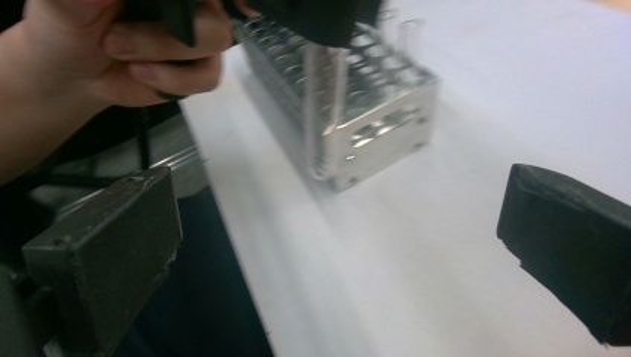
**Camera-to-spot at pixel (206, 210) range in cm? Return JSON.**
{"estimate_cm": 37}

**Any idea how far the spot at pixel (206, 210) is from the spot at pixel (165, 198) in cm? Return JSON.**
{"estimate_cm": 30}

**The spot at pixel (453, 23) or the spot at pixel (165, 198): which one is nearer the camera? Return JSON.**
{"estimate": "spot at pixel (165, 198)"}

**Between the spot at pixel (73, 149) and the spot at pixel (282, 342), how far is it in cm? Return JSON.**
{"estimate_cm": 145}

**The spot at pixel (341, 223) and the spot at pixel (453, 23): distance in cm? Return JSON.**
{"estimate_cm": 32}

**quick q: the spot at pixel (124, 137) under 240 cm from the cam? Return JSON.**
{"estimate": true}

**I'm trying to tell which is farther from the camera, the spot at pixel (341, 223) or the spot at pixel (73, 149). Return JSON.**
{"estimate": "spot at pixel (73, 149)"}

**At what distance from the camera does the spot at pixel (282, 342) appear in cm? Return JSON.**
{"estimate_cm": 22}

